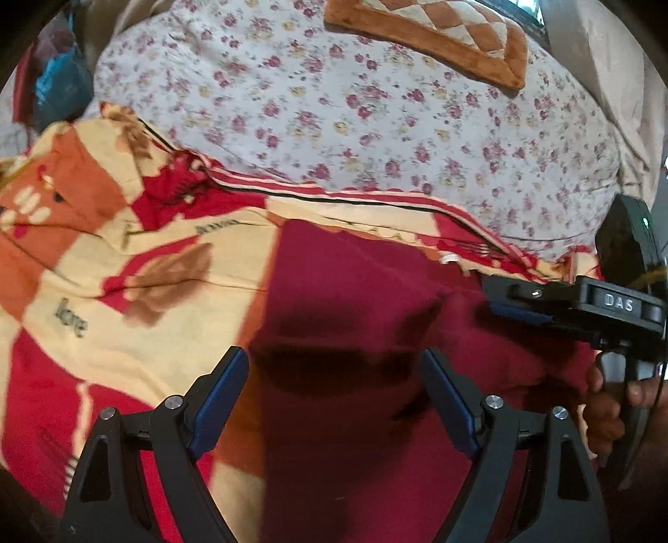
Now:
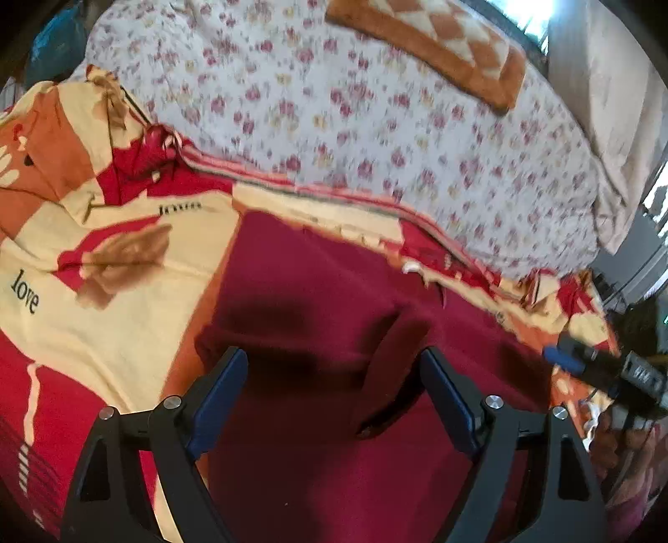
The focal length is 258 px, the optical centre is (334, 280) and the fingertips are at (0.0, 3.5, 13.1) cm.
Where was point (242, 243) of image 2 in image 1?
[284, 252]
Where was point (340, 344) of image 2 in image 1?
[385, 338]
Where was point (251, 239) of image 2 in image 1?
[292, 248]
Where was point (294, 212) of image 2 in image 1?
[330, 218]
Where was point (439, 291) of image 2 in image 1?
[478, 279]
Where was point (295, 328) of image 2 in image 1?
[342, 327]
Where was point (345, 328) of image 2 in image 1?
[389, 322]
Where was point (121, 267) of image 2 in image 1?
[167, 286]
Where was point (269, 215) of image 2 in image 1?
[306, 223]
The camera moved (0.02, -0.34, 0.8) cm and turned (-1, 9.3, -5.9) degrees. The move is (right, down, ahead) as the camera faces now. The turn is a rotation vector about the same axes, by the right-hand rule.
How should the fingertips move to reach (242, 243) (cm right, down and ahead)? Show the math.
Same point in image 1: (284, 252)
Lens distortion: small
Corrected for the turn = (284, 252) rotated by (1, -9.3, 5.9) degrees = (242, 239)
Disparity in y = 239 - 243 = -4 px, too small to triangulate
Depth by eye ~ 20.8 cm
Right of the camera ~ -7.8 cm
Down from the camera ~ -3.2 cm
Offset = (right, down, depth) - fingertips = (-7.8, -3.2, 20.8) - (0.0, 3.5, 13.1) = (-7.8, -6.7, 7.7) cm
Between the fingers? no
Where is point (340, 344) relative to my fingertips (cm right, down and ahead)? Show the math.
Same point in image 1: (385, 338)
Lens distortion: small
Corrected for the turn = (385, 338) rotated by (1, -9.3, 5.9) degrees = (337, 335)
Disparity in y = 335 - 344 = -9 px, too small to triangulate
Depth by eye ~ 17.7 cm
Right of the camera = (x - centre x) * depth / focal length = (340 - 334) * 17.7 / 258 = 0.4 cm
Down from the camera = (y - centre y) * depth / focal length = (344 - 280) * 17.7 / 258 = 4.4 cm
Offset = (right, down, depth) - fingertips = (0.4, 4.4, 17.7) - (0.0, 3.5, 13.1) = (0.4, 0.9, 4.6) cm
Between the fingers? no
